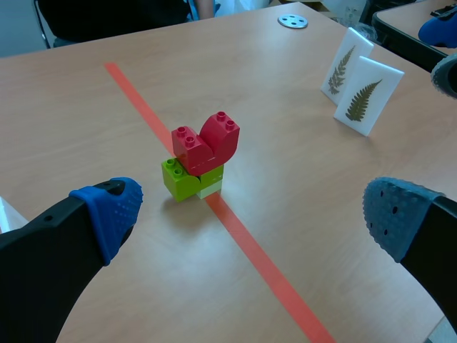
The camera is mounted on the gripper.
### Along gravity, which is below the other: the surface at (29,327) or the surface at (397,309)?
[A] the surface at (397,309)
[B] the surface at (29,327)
[A]

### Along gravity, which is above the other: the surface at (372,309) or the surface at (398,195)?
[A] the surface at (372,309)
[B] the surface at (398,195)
[B]

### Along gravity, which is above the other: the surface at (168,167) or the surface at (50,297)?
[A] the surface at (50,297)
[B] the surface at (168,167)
[A]

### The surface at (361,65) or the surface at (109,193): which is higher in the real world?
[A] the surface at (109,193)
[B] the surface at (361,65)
[A]

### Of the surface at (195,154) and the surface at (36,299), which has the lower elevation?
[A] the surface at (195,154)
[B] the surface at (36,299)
[A]

